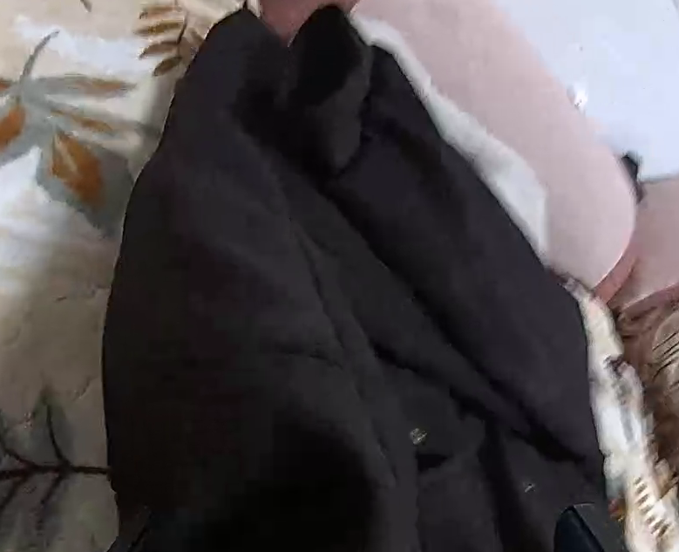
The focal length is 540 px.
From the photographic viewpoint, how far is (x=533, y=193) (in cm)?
57.1

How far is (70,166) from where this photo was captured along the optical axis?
0.763ft

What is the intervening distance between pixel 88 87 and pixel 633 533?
67.4 centimetres

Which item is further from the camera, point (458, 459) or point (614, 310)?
point (614, 310)

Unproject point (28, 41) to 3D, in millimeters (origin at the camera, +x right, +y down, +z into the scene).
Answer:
(-180, -144, 255)

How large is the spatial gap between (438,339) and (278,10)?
1.352ft

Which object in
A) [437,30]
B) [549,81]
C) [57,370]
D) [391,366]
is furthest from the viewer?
[549,81]

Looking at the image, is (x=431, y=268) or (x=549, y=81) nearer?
(x=431, y=268)

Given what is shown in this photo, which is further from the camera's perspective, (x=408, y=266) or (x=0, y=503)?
(x=408, y=266)

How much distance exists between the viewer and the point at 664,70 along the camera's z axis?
0.88m

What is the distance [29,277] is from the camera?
0.18 metres

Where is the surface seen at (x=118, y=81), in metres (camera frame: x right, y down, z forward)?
(-0.136, -0.125, 0.299)

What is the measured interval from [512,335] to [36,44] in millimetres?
350

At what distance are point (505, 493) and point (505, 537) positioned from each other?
0.107 feet

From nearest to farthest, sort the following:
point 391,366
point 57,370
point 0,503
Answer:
point 0,503 → point 57,370 → point 391,366

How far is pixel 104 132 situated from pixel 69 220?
0.07m

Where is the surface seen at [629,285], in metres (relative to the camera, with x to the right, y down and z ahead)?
(0.568, 0.002, 0.948)

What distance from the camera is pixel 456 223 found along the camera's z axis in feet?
0.99

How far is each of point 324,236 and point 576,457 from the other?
0.30 meters

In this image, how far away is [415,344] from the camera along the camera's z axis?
0.994 feet

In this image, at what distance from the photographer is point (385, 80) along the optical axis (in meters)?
0.30

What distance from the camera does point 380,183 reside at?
0.28m

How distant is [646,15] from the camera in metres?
0.80
